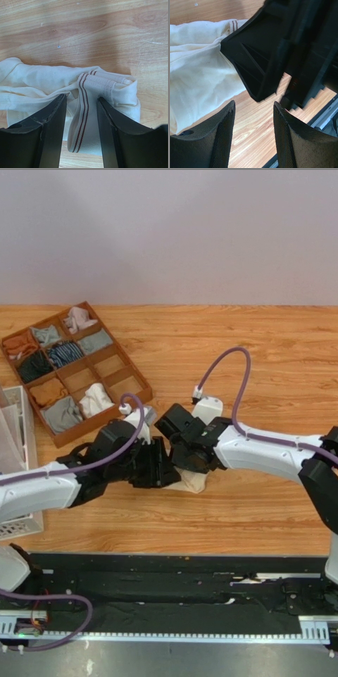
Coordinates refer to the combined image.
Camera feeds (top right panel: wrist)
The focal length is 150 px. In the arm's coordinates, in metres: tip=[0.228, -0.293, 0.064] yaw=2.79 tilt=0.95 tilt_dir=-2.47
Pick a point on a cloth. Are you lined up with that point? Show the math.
Cloth: at (180, 70)
Spot straight below the gripper: (230, 97)
Error right in the picture ~ -0.058 m
Error up in the picture ~ 0.033 m
Picture right, in the arm's axes = (cos(yaw), sin(yaw)) = (cos(2.79), sin(2.79)) = (-0.939, 0.344)
Picture up, in the arm's axes = (-sin(yaw), cos(yaw)) = (-0.344, -0.939)
Move = error right * picture right + error up * picture up = -0.058 * (-0.939, 0.344) + 0.033 * (-0.344, -0.939) = (0.043, -0.051) m
New position = tip + move = (0.228, -0.293) + (0.043, -0.051) = (0.271, -0.344) m
Length of the move = sqrt(0.043**2 + (-0.051)**2) = 0.067 m
Lined up (within 0.02 m)? 0.067 >= 0.02, so no
